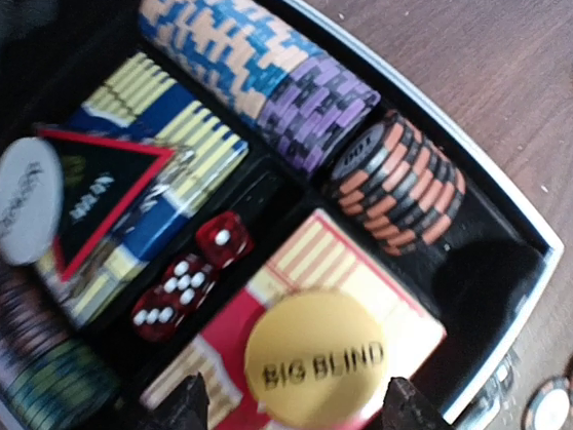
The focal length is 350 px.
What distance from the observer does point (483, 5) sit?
6.43 inches

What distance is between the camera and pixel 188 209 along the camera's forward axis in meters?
0.116

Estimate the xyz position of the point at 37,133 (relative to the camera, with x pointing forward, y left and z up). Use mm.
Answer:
(106, 95, 31)

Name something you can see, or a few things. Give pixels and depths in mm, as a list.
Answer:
- card box (308,257): 112 mm
- yellow disc (314,360): 104 mm

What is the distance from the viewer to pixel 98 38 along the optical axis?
0.109m

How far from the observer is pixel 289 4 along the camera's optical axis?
12.0 centimetres

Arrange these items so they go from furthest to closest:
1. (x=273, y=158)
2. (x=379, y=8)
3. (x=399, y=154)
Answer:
1. (x=379, y=8)
2. (x=273, y=158)
3. (x=399, y=154)

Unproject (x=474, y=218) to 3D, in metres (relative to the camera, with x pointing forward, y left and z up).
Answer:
(0.123, -0.075, -0.001)

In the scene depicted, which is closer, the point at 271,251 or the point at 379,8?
the point at 271,251

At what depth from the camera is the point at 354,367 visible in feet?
0.344

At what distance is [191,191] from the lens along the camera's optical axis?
4.50 inches

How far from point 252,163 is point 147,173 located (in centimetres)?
3.8

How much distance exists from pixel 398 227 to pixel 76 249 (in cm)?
10.5

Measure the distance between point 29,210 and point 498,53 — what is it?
0.238 metres

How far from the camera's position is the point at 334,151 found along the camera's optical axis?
0.344ft

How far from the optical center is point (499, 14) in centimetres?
16.3

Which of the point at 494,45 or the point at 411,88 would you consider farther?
the point at 494,45

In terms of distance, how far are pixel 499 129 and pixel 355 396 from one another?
143 millimetres
